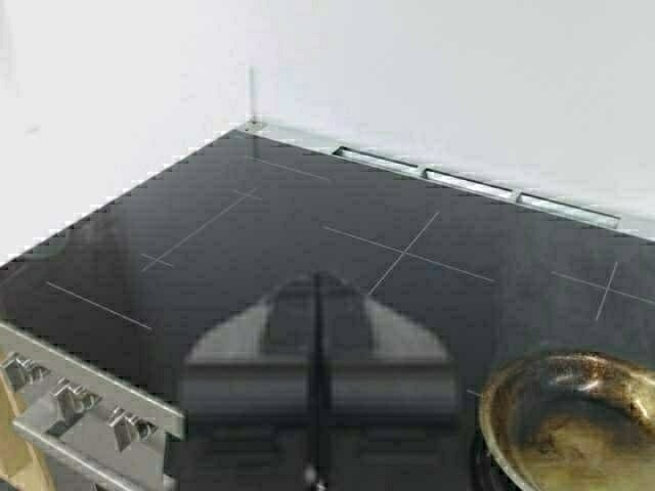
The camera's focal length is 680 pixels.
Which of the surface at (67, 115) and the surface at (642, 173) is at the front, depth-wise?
surface at (642, 173)
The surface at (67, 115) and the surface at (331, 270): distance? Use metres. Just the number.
0.601
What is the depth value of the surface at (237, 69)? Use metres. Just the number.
1.057
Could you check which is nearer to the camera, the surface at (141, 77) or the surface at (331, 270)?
surface at (331, 270)
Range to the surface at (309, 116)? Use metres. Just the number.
1.036
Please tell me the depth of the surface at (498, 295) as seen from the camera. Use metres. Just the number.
0.716
